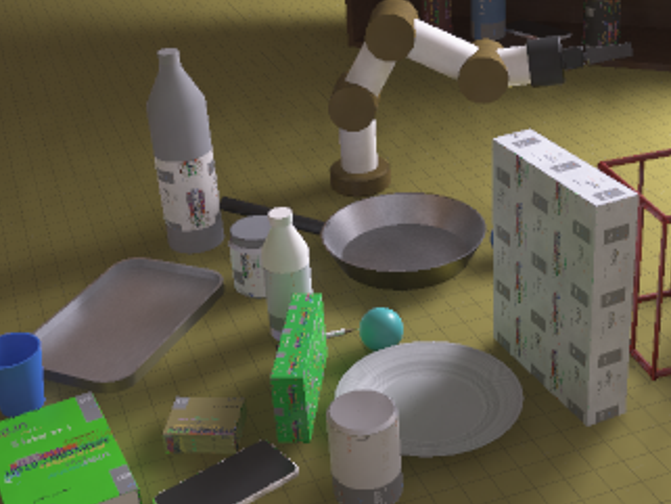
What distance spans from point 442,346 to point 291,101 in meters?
0.945

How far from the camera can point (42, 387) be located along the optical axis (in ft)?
4.388

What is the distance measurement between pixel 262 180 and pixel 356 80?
0.891 feet

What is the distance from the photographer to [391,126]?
2.026m

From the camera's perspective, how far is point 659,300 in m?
1.248

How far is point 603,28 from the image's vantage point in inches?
87.76

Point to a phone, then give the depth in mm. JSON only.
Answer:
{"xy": [224, 488], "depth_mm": 1178}

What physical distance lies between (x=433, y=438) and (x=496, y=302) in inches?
8.60

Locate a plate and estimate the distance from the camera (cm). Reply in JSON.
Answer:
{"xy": [442, 394], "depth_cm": 130.3}

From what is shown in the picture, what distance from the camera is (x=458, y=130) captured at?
1.986 m

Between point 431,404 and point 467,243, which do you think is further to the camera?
point 467,243

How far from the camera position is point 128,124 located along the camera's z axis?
2137 mm

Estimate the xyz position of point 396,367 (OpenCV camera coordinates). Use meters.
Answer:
(0.074, 0.141, 1.345)

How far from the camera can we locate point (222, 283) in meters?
1.540

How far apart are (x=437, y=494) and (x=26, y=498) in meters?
0.437

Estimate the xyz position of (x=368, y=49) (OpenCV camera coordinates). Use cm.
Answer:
(5.1, -31.3, 165.5)

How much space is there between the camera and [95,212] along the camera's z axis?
1.806 metres

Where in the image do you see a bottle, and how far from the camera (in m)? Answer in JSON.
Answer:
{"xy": [184, 157], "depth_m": 1.578}

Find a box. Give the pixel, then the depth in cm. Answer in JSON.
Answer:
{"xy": [299, 369], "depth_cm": 121.6}
